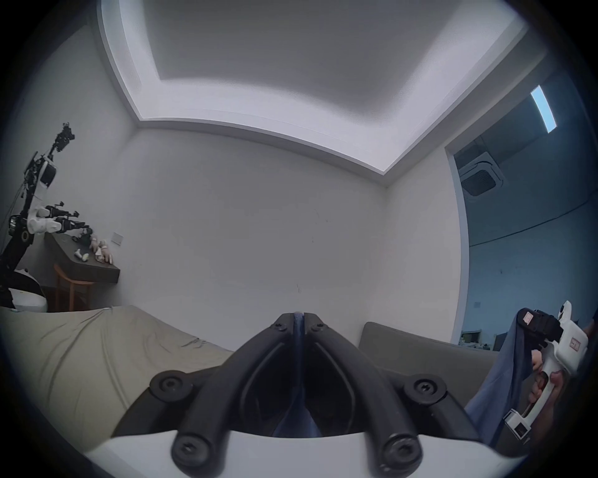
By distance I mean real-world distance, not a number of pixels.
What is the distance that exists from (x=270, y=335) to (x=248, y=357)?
0.02m

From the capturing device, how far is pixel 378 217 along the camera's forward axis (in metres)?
1.63

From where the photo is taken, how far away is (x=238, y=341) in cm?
116.7

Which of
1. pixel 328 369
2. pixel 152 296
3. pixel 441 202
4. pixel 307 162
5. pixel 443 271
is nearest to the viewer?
pixel 328 369

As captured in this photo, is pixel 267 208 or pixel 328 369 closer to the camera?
pixel 328 369

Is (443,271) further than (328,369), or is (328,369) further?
(443,271)

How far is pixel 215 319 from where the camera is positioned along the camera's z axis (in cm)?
117.5

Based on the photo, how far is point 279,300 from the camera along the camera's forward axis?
4.265 feet

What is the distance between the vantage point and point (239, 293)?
1257 millimetres

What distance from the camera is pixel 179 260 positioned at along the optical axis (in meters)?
1.22

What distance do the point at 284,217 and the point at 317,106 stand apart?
1.02 meters

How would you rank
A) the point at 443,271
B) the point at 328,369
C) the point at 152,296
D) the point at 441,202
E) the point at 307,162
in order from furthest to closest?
the point at 307,162 > the point at 152,296 > the point at 441,202 > the point at 443,271 > the point at 328,369

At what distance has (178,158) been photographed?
4.614ft

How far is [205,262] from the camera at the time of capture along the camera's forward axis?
1.26 meters

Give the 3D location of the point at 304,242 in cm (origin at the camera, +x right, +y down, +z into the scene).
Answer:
(4.5, 2.4, 144.0)

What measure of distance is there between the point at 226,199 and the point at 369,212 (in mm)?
1326

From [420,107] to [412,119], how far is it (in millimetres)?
139

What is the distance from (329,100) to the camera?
1151 millimetres

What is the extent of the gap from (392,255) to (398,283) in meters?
0.28

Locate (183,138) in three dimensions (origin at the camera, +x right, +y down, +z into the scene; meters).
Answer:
(-1.265, -1.104, 1.462)

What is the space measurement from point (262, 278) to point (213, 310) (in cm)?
46.9

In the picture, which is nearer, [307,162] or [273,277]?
[273,277]

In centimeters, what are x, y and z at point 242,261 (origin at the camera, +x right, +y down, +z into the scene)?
(-43.6, 16.9, 131.7)
